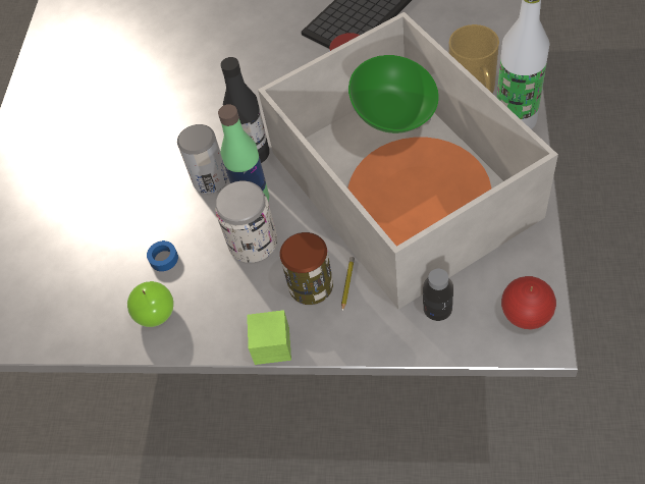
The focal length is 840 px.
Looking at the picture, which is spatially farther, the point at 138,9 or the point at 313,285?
the point at 138,9

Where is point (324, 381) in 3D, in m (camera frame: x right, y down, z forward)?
(0.005, 0.344, 2.074)

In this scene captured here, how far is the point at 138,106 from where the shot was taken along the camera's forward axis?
1646mm

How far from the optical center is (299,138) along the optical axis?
1.338 meters

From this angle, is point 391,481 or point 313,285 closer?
point 313,285

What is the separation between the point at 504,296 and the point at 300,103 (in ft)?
1.627

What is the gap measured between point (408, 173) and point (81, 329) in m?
0.617

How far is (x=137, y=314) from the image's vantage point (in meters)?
1.328

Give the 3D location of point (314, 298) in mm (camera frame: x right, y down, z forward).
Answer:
(-13, 90, 1344)

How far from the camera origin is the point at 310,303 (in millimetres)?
1357

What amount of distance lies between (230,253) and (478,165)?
45.2 centimetres

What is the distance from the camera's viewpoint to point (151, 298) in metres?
1.326

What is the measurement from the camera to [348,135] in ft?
5.078

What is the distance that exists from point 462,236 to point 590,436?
0.886 metres

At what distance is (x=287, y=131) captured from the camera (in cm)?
137.6

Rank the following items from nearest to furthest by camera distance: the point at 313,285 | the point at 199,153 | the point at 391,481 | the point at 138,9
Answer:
the point at 313,285 < the point at 199,153 < the point at 138,9 < the point at 391,481

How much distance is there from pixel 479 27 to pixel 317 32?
1.119 ft

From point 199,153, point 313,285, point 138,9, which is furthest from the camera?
point 138,9

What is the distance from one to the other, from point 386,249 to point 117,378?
1.146m

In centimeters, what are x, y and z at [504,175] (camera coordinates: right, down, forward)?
(31.3, -11.4, 144.0)

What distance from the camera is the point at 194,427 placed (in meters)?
2.044

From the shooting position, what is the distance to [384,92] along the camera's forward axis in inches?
57.67

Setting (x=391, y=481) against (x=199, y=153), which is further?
(x=391, y=481)
